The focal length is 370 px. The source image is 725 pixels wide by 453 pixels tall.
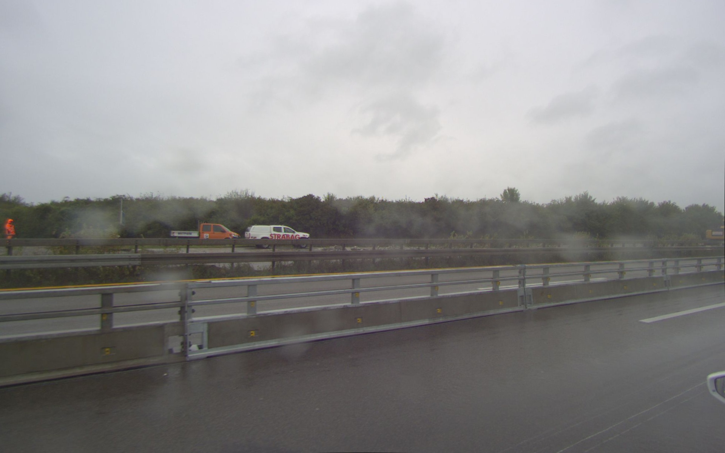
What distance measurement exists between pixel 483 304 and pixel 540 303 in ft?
5.16

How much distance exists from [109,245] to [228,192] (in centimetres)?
3812

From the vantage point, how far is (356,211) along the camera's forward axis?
4652 centimetres

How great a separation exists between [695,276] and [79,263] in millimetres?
17637

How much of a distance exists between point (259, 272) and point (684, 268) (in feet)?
44.1

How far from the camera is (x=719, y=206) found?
36.7 metres

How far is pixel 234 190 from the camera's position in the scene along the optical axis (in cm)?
4586

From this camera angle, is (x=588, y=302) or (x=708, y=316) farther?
(x=708, y=316)

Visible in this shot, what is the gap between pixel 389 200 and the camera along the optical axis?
166 feet

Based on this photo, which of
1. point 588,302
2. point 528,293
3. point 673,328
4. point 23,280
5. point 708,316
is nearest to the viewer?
point 528,293

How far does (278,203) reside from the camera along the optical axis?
143ft

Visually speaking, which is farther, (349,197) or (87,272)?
(349,197)

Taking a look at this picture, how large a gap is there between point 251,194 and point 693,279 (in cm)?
4184

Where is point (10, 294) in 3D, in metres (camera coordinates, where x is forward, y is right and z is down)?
(7.73, -7.38, 1.30)

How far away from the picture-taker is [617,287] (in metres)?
9.09

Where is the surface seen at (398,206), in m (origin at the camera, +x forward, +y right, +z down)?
(47.68, 4.28, -2.76)

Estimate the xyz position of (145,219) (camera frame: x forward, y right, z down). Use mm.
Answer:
(42004, -24838, -1035)

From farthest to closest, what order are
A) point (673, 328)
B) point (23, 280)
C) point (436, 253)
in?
point (436, 253)
point (673, 328)
point (23, 280)

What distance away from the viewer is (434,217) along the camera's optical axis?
4862 centimetres

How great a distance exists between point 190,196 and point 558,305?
4596cm

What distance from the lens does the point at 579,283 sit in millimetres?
8333

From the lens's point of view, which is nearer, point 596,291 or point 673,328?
point 596,291

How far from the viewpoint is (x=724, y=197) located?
36.3m
